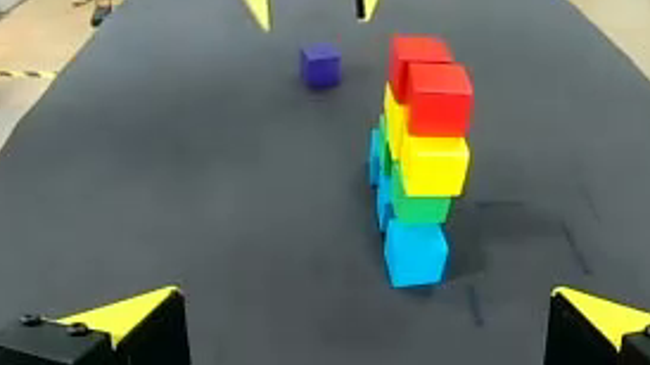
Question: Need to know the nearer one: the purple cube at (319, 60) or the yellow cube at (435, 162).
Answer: The closer one is the yellow cube.

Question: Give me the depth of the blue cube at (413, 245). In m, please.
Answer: Depth: 0.278 m.

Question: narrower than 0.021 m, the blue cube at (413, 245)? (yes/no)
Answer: no

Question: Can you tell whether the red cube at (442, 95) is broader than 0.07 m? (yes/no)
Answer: no

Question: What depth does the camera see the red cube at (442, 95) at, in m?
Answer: Estimated at 0.251 m.

